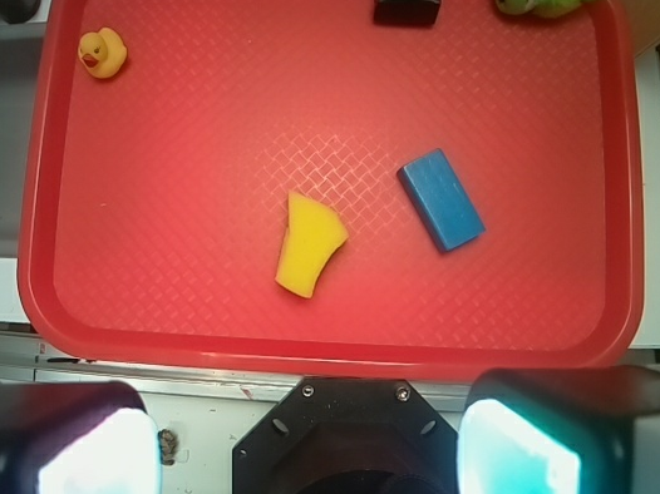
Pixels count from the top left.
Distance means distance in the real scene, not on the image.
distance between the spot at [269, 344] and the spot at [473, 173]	18 centimetres
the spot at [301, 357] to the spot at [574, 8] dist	30 centimetres
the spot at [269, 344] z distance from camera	27 centimetres
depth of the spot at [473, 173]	28 centimetres
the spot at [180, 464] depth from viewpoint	28 centimetres
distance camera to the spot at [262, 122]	28 centimetres
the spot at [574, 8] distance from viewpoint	28 centimetres
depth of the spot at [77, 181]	27 centimetres
